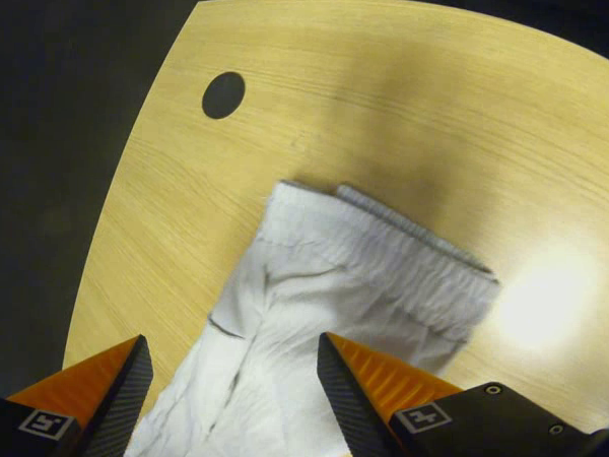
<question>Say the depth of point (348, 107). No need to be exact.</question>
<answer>0.23 m or so.</answer>
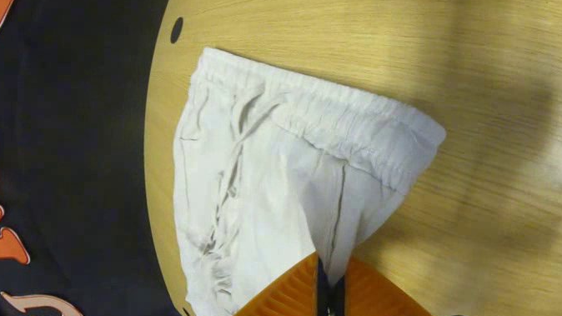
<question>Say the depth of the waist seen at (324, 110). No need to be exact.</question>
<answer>0.18 m or so.</answer>
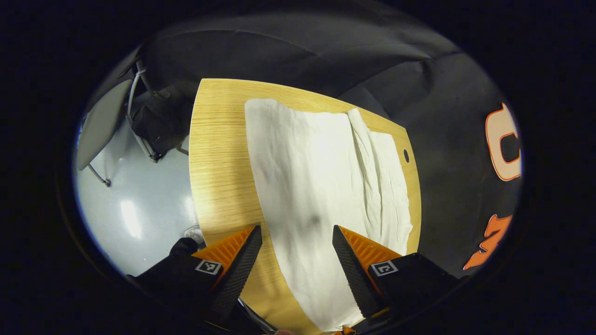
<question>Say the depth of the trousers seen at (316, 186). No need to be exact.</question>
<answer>0.19 m or so.</answer>
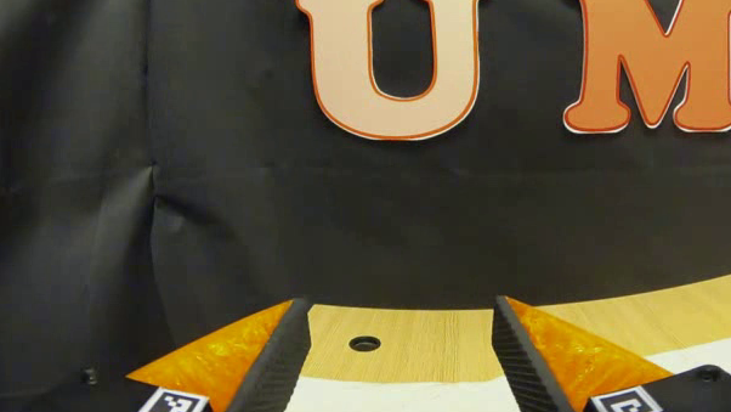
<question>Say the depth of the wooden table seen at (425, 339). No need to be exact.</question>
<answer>0.66 m or so.</answer>
